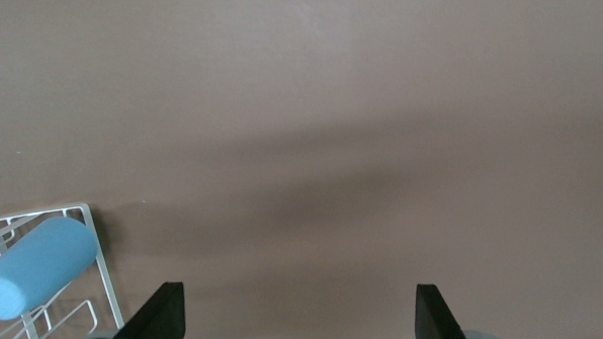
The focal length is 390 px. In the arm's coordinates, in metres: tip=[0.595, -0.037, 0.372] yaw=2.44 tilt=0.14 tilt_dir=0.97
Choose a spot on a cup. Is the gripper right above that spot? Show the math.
Cup: pixel (42, 263)
Spot straight below the gripper: (314, 128)
Offset right in the picture ≈ -0.318 m
Offset up in the picture ≈ -0.132 m
Picture right, in the arm's axes = (cos(yaw), sin(yaw)) = (cos(2.44), sin(2.44)) = (-0.764, 0.645)
Picture up, in the arm's axes = (-sin(yaw), cos(yaw)) = (-0.645, -0.764)
Move = offset right · picture right + offset up · picture up = -0.318 · (-0.764, 0.645) + (-0.132) · (-0.645, -0.764) = (0.328, -0.104) m
New position = tip + move = (0.595, -0.037) + (0.328, -0.104) = (0.923, -0.141) m
Distance to move = √(0.328² + (-0.104)²) = 0.344 m
Lined up (within 0.02 m)? 0.344 ≥ 0.02, so no
